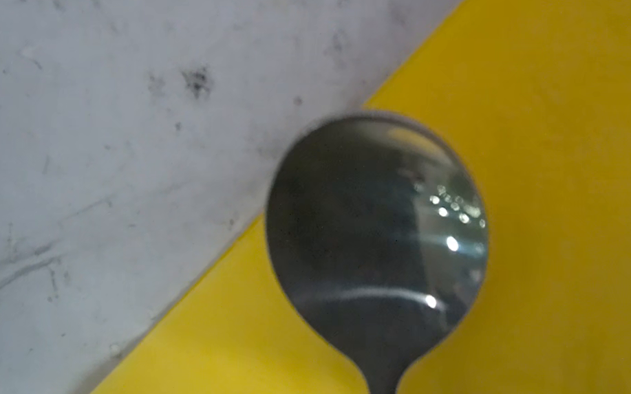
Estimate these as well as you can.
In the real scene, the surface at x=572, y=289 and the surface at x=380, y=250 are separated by 3.7 cm, point to point.
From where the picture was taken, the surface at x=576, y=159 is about 7.3 cm away.
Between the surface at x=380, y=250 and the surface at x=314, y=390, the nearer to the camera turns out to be the surface at x=380, y=250.
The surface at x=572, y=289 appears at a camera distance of 7.9 cm.
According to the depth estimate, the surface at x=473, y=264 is 7.4 cm from the camera.
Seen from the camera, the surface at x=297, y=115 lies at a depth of 9.2 cm.
